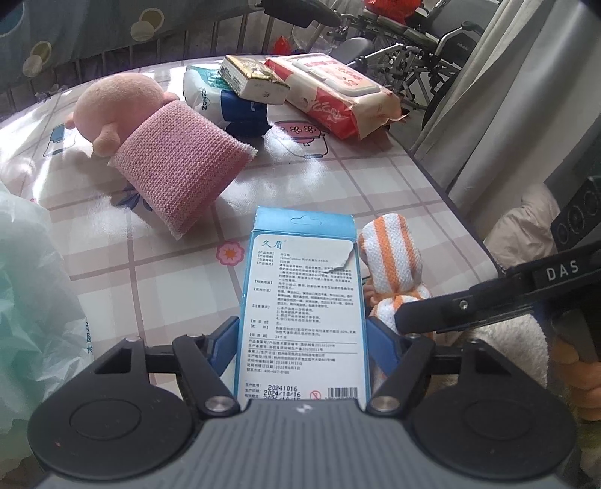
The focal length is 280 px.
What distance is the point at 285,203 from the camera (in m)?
0.24

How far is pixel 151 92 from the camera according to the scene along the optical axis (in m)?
0.21

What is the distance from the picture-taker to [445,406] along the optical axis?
0.177 feet

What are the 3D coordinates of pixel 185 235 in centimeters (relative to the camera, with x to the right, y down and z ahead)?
(-9.2, -1.5, 20.1)

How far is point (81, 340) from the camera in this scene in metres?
0.12

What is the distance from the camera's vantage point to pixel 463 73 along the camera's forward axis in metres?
0.75

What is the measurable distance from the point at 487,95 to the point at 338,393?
40.08 inches

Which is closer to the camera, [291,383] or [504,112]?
[291,383]

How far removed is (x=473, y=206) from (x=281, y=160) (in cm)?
95.7

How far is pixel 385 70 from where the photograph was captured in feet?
2.66

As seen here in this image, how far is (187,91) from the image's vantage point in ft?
0.80

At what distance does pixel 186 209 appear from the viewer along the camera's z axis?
186 millimetres

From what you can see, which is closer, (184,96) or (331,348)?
(331,348)

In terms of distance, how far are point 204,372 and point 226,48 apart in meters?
1.64

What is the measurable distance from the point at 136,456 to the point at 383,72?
1095 millimetres

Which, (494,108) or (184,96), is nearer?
(184,96)

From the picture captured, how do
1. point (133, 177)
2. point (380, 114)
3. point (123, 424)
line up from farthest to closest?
point (380, 114) > point (133, 177) > point (123, 424)

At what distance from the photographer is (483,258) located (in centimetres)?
26.2

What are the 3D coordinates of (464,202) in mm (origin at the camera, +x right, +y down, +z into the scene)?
(601, -201, 926)

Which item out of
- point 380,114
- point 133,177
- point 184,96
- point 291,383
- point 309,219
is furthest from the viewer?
point 380,114

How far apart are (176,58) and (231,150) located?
1444mm

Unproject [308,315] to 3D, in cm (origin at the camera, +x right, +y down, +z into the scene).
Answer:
(0.1, 2.9, 13.4)

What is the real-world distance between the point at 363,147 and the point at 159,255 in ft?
0.86
